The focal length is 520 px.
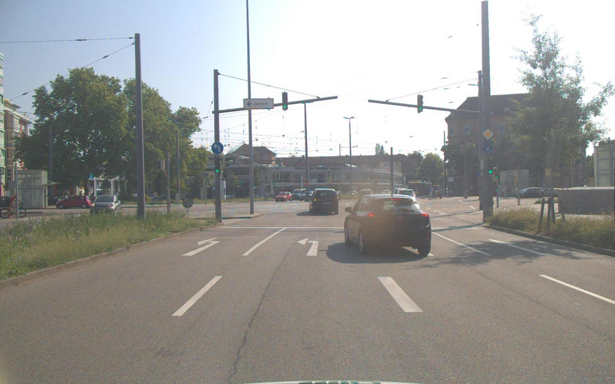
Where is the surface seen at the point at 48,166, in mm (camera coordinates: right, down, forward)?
(-37342, -3010, 73148)

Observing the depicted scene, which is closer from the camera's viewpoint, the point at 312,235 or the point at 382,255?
the point at 382,255

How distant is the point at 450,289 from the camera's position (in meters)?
8.16

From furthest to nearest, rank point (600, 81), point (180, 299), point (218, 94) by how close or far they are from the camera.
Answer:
1. point (218, 94)
2. point (600, 81)
3. point (180, 299)

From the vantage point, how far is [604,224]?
45.8 ft

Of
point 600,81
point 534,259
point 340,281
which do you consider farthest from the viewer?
point 600,81

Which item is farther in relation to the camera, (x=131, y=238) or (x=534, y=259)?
(x=131, y=238)

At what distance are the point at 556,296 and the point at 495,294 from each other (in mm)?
883

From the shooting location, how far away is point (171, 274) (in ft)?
30.8

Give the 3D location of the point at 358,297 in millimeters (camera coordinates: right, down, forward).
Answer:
(679, 1534, 7667)

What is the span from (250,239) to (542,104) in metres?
10.9

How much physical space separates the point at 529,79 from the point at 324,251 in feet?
34.8

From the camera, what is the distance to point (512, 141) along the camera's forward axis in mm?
20176

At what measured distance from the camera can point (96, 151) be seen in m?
78.0

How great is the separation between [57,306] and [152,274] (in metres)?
2.65

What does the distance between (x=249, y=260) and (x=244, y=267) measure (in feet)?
4.39

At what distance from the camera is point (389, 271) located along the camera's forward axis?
10.0 m

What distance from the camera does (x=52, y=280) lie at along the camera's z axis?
8.77 m

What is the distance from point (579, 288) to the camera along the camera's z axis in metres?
8.30

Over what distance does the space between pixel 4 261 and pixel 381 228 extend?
25.0 ft

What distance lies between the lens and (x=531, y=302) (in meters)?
7.28

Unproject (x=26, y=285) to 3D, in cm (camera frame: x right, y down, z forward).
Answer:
(-452, 146, 819)

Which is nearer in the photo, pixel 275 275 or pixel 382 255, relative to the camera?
pixel 275 275
